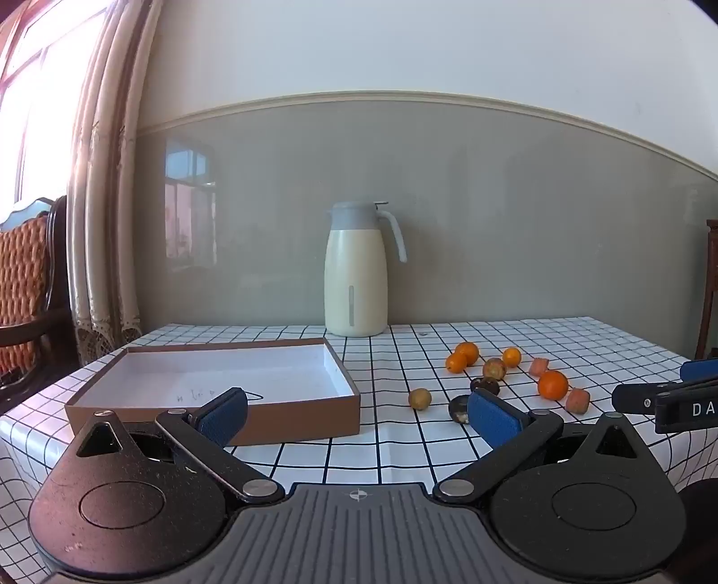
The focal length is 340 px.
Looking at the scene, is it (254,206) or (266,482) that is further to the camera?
(254,206)

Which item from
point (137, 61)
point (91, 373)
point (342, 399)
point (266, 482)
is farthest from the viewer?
point (137, 61)

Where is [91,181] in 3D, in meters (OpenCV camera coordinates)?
(-0.665, -0.321, 0.594)

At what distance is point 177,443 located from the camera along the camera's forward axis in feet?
0.239

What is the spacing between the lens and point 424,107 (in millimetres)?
709

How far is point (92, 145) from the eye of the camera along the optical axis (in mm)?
577

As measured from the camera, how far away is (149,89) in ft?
2.294

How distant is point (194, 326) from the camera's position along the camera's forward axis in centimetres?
76.6

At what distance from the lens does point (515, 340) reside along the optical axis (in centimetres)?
63.4

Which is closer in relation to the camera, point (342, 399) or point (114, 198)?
point (342, 399)

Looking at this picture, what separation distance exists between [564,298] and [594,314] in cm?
13.0

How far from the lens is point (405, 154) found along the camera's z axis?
0.733 m

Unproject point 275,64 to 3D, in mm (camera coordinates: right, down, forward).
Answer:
(-220, -652, 696)

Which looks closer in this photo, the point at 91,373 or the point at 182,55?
the point at 91,373

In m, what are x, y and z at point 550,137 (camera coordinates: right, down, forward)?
(0.518, -0.468, 0.711)

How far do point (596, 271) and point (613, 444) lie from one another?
0.935 meters

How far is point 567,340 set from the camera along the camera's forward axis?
0.608m

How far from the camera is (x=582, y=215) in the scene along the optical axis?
0.746 meters

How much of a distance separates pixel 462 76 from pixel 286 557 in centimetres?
97.0

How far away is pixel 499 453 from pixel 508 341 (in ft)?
2.056

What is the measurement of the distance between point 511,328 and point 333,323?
15.98 inches

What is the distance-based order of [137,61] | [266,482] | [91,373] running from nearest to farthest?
[266,482] < [91,373] < [137,61]

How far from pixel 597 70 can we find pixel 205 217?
1290 millimetres
